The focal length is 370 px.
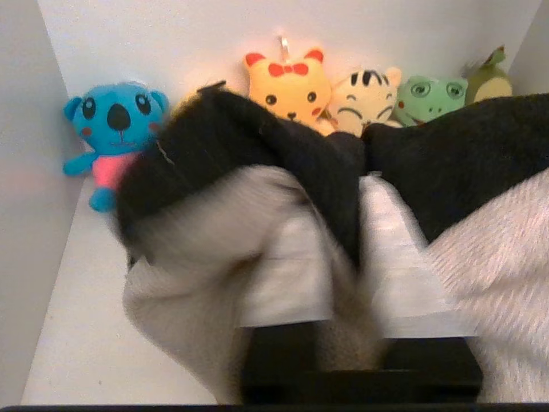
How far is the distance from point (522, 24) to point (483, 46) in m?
0.096

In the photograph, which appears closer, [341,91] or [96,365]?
[96,365]

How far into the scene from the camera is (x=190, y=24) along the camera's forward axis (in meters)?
0.571

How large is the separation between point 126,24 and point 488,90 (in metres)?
0.671

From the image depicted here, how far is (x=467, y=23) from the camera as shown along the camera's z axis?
0.695 m

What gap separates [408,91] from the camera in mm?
725

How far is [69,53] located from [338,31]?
0.421 metres

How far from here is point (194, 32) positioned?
22.79 inches

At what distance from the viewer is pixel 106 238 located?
535mm

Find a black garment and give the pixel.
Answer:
(253, 138)

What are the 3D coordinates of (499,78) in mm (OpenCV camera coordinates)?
(463, -262, 731)

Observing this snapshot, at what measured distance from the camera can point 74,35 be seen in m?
0.544

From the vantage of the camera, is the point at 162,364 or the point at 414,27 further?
the point at 414,27

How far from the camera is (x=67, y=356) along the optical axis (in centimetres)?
40.8

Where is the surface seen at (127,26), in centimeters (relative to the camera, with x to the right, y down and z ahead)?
(-21.1, -26.0, 55.4)

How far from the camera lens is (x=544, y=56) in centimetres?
73.6

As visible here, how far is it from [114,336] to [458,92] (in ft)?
2.380

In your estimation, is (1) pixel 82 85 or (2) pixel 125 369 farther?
(1) pixel 82 85
